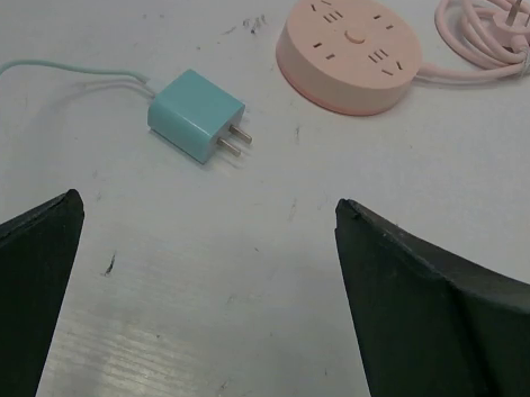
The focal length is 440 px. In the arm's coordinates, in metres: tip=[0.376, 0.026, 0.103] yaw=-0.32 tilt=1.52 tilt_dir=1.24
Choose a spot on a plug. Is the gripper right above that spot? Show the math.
Plug: pixel (194, 113)
Spot straight below the gripper: (183, 295)
Offset right in the picture ~ -0.003 m
Offset up in the picture ~ 0.096 m
Picture right, in the arm's axes = (cos(yaw), sin(yaw)) = (cos(-0.32), sin(-0.32)) = (0.949, -0.315)
Picture up, in the arm's axes = (-sin(yaw), cos(yaw)) = (0.315, 0.949)
Move = offset right * picture right + offset up * picture up = -0.003 * (0.949, -0.315) + 0.096 * (0.315, 0.949) = (0.027, 0.092) m
Goal = tip + move = (0.376, 0.026) + (0.027, 0.092) = (0.403, 0.118) m
Distance to move = sqrt(0.027**2 + 0.092**2) = 0.096 m
Lined up (within 0.02 m)? 0.096 >= 0.02, so no
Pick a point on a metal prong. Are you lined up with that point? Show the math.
Metal prong: pixel (235, 129)
Spot straight below the gripper: (183, 295)
Offset right in the picture ~ 0.023 m
Offset up in the picture ~ 0.098 m
Picture right, in the arm's axes = (cos(yaw), sin(yaw)) = (cos(-0.32), sin(-0.32)) = (0.949, -0.315)
Picture up, in the arm's axes = (-sin(yaw), cos(yaw)) = (0.315, 0.949)
Move = offset right * picture right + offset up * picture up = 0.023 * (0.949, -0.315) + 0.098 * (0.315, 0.949) = (0.053, 0.086) m
Goal = tip + move = (0.376, 0.026) + (0.053, 0.086) = (0.429, 0.112) m
Distance to move = sqrt(0.053**2 + 0.086**2) = 0.101 m
Lined up (within 0.02 m)? 0.101 >= 0.02, so no
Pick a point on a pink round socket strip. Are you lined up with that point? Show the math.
Pink round socket strip: pixel (348, 53)
Spot straight below the gripper: (183, 295)
Offset right in the picture ~ 0.098 m
Offset up in the picture ~ 0.162 m
Picture right, in the arm's axes = (cos(yaw), sin(yaw)) = (cos(-0.32), sin(-0.32)) = (0.949, -0.315)
Picture up, in the arm's axes = (-sin(yaw), cos(yaw)) = (0.315, 0.949)
Move = offset right * picture right + offset up * picture up = 0.098 * (0.949, -0.315) + 0.162 * (0.315, 0.949) = (0.144, 0.123) m
Goal = tip + move = (0.376, 0.026) + (0.144, 0.123) = (0.520, 0.149) m
Distance to move = sqrt(0.144**2 + 0.123**2) = 0.189 m
Lined up (within 0.02 m)? 0.189 >= 0.02, so no
